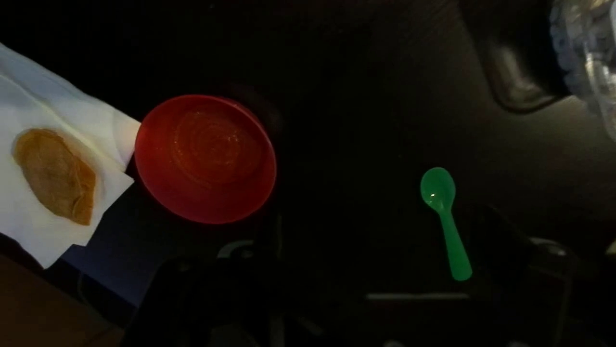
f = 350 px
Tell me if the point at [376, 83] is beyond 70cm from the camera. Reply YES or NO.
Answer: NO
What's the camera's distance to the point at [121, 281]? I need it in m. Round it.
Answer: roughly 0.42m
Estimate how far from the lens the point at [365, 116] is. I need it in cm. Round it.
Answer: roughly 33cm
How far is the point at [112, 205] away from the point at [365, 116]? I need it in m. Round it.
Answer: roughly 0.28m
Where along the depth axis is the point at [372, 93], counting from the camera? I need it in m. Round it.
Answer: roughly 0.32m
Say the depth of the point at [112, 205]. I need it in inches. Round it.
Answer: roughly 15in
